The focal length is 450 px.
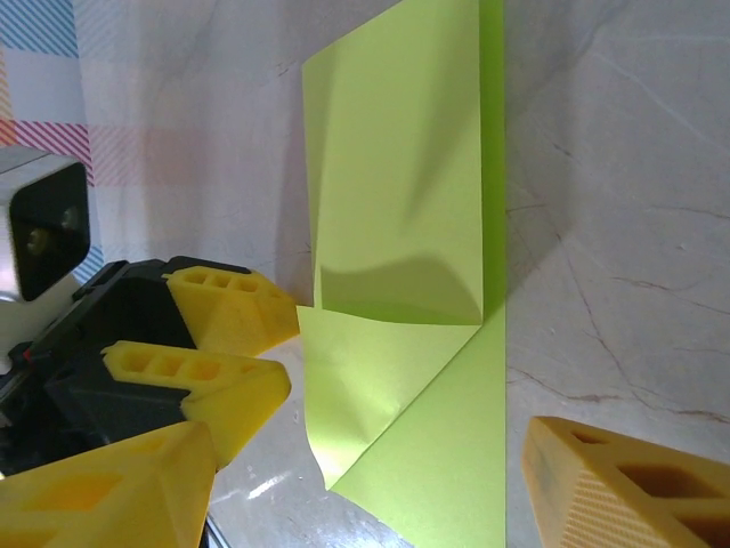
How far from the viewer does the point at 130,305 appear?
8.01 inches

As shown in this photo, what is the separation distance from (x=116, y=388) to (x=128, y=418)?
0.035 ft

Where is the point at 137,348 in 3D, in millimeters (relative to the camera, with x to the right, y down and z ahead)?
(-81, 27, 162)

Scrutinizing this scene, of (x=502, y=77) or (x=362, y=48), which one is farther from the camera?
(x=362, y=48)

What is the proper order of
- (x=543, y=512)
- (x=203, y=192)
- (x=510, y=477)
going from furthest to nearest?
(x=203, y=192)
(x=510, y=477)
(x=543, y=512)

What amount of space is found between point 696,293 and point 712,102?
0.037 metres

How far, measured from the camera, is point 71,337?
0.168m

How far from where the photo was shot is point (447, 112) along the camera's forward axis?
0.131m

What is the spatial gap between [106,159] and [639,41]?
0.553 m

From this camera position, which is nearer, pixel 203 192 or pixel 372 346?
pixel 372 346

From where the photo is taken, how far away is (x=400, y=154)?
0.141 meters

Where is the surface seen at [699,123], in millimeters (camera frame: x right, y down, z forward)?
(66, -30, 87)

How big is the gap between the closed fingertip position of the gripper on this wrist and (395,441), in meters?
0.085

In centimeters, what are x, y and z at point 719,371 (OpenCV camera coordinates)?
(7.3, 1.9, 9.0)

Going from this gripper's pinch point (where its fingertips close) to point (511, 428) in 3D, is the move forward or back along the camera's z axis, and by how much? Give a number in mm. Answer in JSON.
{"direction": "forward", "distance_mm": 38}

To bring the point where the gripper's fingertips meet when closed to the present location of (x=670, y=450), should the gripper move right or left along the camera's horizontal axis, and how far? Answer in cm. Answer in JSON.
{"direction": "right", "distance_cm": 4.9}

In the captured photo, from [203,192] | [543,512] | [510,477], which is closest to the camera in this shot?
[543,512]

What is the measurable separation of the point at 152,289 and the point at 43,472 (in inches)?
5.57

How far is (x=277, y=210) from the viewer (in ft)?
0.720

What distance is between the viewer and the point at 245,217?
0.814 ft

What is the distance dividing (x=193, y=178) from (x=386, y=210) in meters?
0.201

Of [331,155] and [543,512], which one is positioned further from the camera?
[331,155]

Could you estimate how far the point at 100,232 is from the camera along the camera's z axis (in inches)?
23.50

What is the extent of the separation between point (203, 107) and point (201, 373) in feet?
0.602

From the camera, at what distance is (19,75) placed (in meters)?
0.573

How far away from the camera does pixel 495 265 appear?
127 millimetres

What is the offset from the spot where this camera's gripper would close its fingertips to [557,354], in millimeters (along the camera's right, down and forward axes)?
(50, -14, 24)
